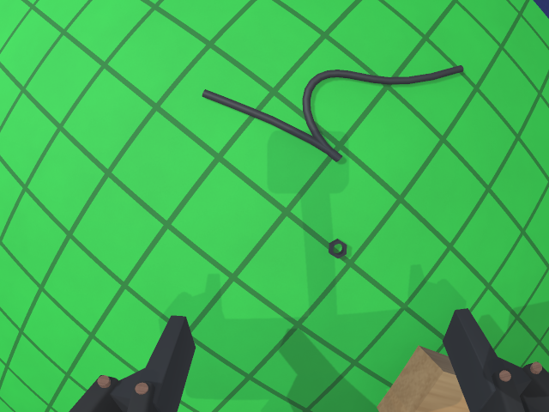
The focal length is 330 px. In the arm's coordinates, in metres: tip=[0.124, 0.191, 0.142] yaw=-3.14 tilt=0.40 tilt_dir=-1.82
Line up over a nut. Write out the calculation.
Nut: at (340, 252)
Where the gripper would land: (303, 287)
Gap right in the picture ≈ 0.022 m
Gap up in the picture ≈ 0.021 m
Picture right, in the arm's axes = (cos(yaw), sin(yaw)) = (cos(-3.14), sin(-3.14)) = (-1.000, -0.002)
Picture up, in the arm's axes = (-sin(yaw), cos(yaw)) = (0.002, -1.000)
Move = gap right × picture right + gap up × picture up = 0.022 × (-1.000, -0.002) + 0.021 × (0.002, -1.000) = (-0.022, -0.021) m
Goal = tip + move = (0.124, 0.191) + (-0.022, -0.021) = (0.102, 0.170) m
Distance to move = √((-0.022)² + (-0.021)²) = 0.030 m
Lined up already (within 0.02 m)? 0.030 ≥ 0.02, so no
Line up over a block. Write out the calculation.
Block: at (425, 386)
Where the gripper would land: (303, 287)
Gap right in the picture ≈ 0.073 m
Gap up in the picture ≈ -0.062 m
Picture right, in the arm's axes = (cos(yaw), sin(yaw)) = (cos(-3.14), sin(-3.14)) = (-1.000, -0.002)
Picture up, in the arm's axes = (-sin(yaw), cos(yaw)) = (0.002, -1.000)
Move = gap right × picture right + gap up × picture up = 0.073 × (-1.000, -0.002) + (-0.062) × (0.002, -1.000) = (-0.073, 0.062) m
Goal = tip + move = (0.124, 0.191) + (-0.073, 0.062) = (0.051, 0.253) m
Distance to move = √((-0.073)² + 0.062²) = 0.096 m
Lined up already (within 0.02 m)? 0.096 ≥ 0.02, so no
